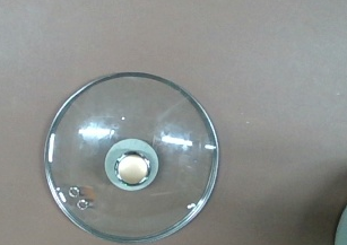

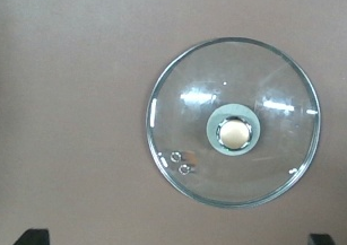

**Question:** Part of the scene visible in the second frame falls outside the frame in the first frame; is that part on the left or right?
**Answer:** left

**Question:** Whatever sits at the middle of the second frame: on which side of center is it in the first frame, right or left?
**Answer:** left

